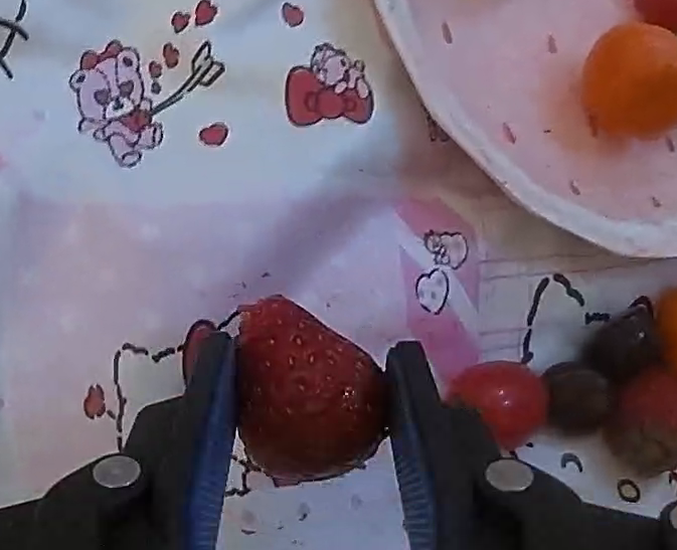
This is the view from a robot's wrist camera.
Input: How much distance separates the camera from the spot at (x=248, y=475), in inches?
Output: About 6.6 in.
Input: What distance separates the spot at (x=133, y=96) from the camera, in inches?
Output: About 7.0 in.
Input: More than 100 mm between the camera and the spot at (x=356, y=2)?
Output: Yes.
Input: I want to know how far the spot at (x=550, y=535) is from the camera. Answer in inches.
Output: About 2.8 in.
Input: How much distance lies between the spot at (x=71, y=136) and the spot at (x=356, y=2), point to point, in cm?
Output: About 10.2 cm.
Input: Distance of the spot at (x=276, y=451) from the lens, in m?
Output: About 0.114 m.
